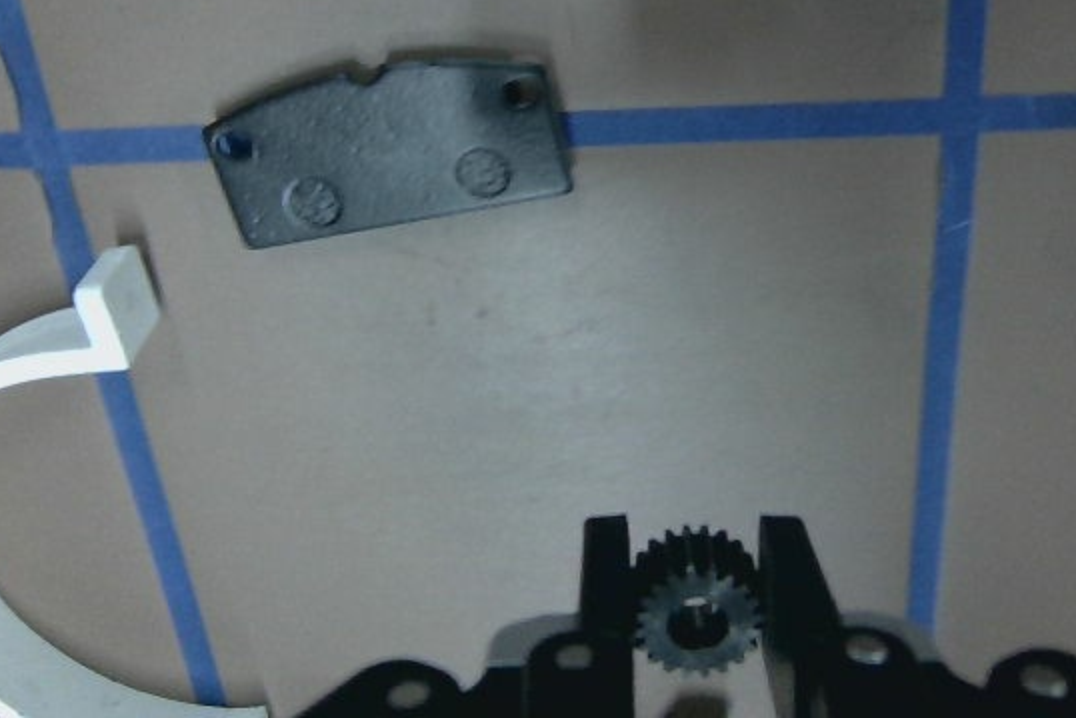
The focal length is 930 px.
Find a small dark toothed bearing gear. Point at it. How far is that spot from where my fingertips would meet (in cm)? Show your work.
Where the fingertips would meet: at (693, 574), depth: about 16.0 cm
Small dark toothed bearing gear: at (699, 577), depth: about 14.6 cm
Forward = object depth - fingertip depth = 14.6 - 16.0 = -1.4 cm
Right of the fingertips: about 0.0 cm
Down from the fingertips: about -0.5 cm
Straight-line distance = sqrt(forward^2 + right^2 + down^2) = sqrt((-1.4)^2 + 0.0^2 + (-0.5)^2) = 1.5 cm
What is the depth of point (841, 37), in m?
0.24
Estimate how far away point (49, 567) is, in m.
0.30
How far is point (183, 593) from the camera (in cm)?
30.2
